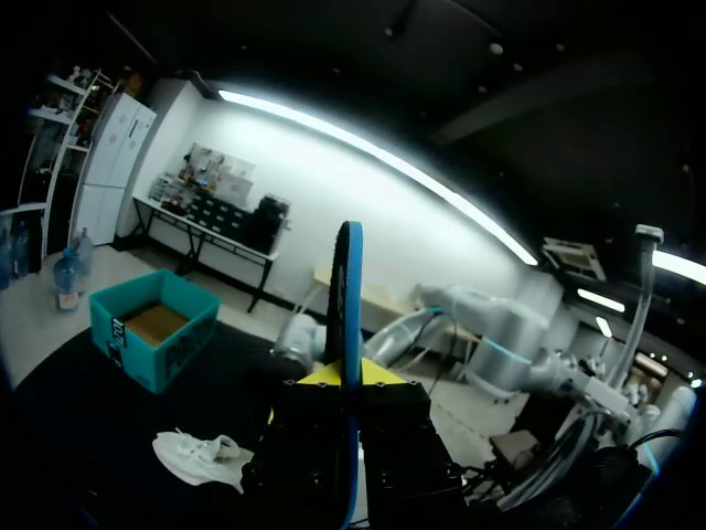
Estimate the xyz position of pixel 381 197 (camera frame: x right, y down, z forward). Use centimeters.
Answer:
(38.2, -104.4, 317.0)

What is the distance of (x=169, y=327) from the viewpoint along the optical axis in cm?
60.5

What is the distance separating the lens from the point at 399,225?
3.290 metres

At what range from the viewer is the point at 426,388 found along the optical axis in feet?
8.790

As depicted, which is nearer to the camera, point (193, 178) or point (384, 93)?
point (384, 93)

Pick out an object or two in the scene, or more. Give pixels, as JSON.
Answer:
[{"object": "teal shoebox", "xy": [156, 325]}, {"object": "insole", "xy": [350, 292]}]

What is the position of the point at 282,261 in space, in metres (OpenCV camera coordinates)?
(-0.966, -0.133, 3.067)

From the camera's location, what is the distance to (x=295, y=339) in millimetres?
476

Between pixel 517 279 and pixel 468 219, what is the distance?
188.1 centimetres

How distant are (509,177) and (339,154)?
2.586 m

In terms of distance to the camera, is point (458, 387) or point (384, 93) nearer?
point (384, 93)

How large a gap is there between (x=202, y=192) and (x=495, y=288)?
501.9 cm

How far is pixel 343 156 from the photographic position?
2977 millimetres

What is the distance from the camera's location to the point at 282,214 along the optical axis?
8.507ft

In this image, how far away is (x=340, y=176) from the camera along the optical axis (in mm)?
3016

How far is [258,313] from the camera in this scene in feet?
9.063

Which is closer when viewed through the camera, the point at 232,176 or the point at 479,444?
the point at 479,444

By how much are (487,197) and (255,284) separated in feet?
12.384
